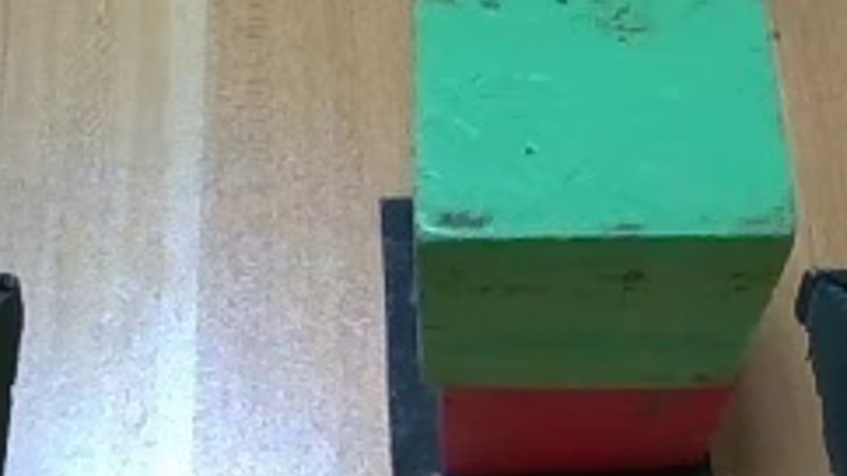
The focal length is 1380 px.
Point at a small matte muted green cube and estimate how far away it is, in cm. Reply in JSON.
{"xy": [603, 166], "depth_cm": 15.1}
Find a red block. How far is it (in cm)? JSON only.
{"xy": [502, 428], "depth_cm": 19.7}
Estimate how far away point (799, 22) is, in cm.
25.1
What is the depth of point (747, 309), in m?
0.161
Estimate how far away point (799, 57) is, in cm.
24.7
